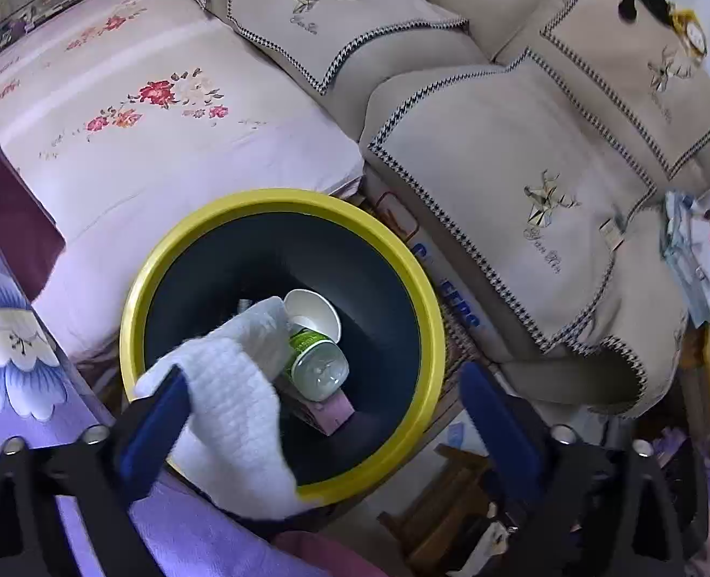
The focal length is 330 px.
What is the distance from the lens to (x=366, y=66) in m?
0.649

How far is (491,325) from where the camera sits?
33.20 inches

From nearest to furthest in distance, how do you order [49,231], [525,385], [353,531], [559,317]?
1. [49,231]
2. [559,317]
3. [353,531]
4. [525,385]

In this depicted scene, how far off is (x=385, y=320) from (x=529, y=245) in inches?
18.02

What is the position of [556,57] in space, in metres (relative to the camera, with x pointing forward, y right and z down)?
(0.682, 0.633, -0.676)

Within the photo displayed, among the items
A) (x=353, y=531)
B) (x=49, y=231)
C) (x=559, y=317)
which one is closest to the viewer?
(x=49, y=231)

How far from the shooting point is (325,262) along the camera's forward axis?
29.9cm

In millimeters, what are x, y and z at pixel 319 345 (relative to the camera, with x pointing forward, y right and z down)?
(269, -28, 47)

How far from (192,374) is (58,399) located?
0.130 meters

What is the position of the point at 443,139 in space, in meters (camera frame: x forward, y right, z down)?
(0.618, 0.187, -0.302)

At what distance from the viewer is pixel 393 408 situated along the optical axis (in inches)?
10.06

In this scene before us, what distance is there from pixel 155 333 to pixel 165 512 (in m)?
0.132

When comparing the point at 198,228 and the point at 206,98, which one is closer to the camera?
the point at 198,228

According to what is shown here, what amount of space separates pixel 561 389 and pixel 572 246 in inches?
15.51

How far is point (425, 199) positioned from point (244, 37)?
32.89 inches

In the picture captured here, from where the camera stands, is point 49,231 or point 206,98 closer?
point 49,231

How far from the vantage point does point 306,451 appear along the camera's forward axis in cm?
27.7

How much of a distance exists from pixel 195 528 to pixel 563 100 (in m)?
1.163

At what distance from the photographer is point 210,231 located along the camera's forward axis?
0.764 ft

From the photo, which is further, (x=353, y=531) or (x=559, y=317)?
(x=353, y=531)

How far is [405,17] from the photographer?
67.2 centimetres

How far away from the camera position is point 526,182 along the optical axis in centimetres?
60.7

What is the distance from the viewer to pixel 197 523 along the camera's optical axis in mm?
149
